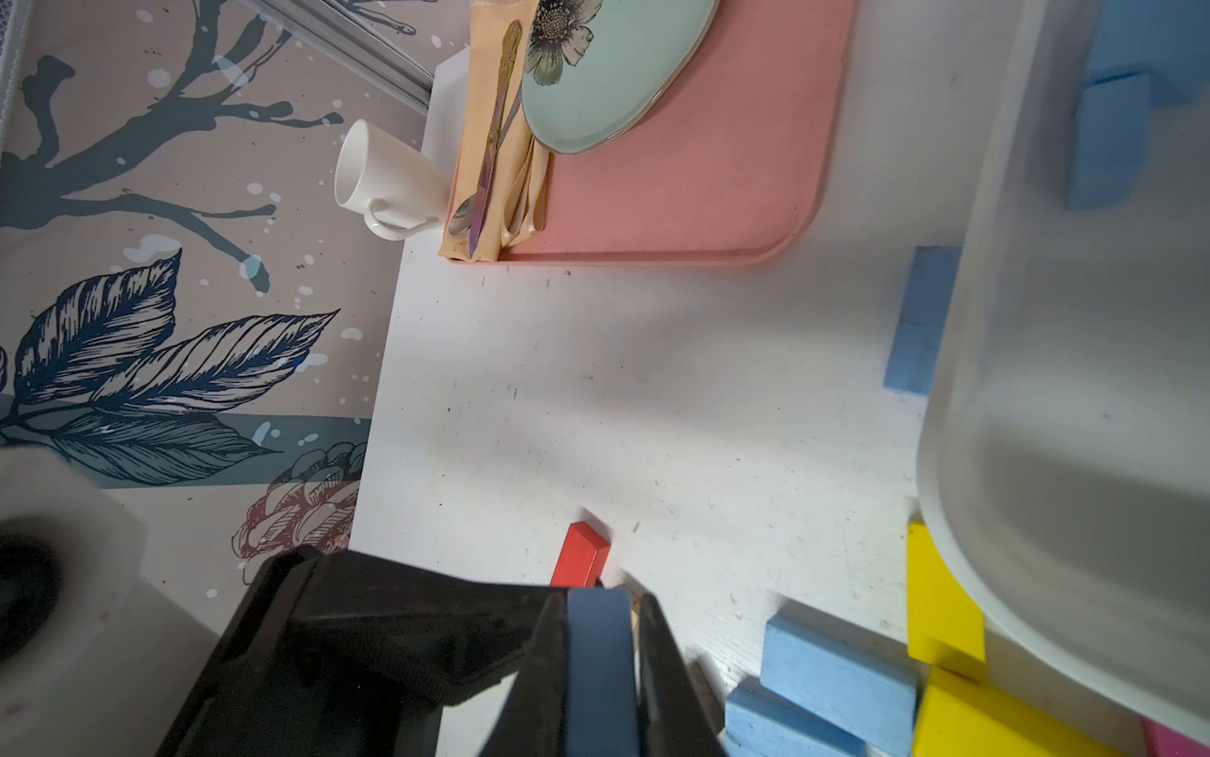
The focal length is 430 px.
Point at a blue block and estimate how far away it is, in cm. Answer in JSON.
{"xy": [599, 680], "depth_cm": 7.4}
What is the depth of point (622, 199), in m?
0.317
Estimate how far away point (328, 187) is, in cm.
56.2
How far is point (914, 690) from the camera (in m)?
0.171
